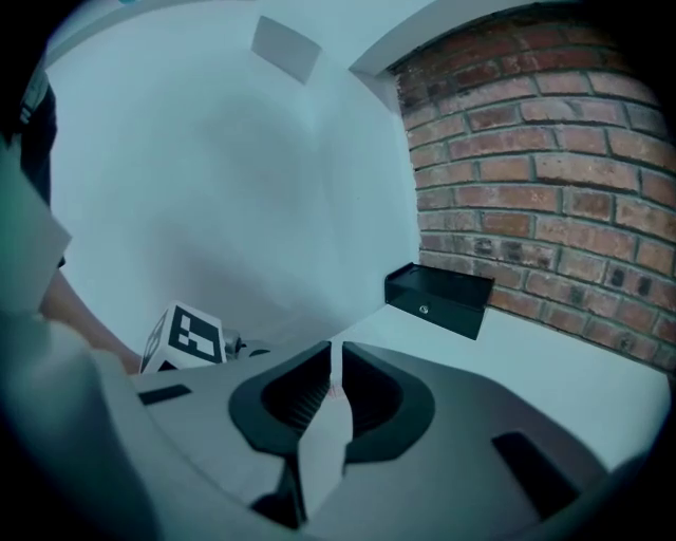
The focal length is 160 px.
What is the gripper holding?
a thin white object

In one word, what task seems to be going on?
Placing

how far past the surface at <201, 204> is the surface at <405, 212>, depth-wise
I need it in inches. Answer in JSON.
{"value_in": 4.4}

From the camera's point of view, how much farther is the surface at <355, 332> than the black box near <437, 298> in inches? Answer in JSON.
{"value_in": 2.3}

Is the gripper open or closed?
mostly closed

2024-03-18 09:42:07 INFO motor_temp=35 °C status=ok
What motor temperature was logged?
The logged motor temperature was 35 °C.

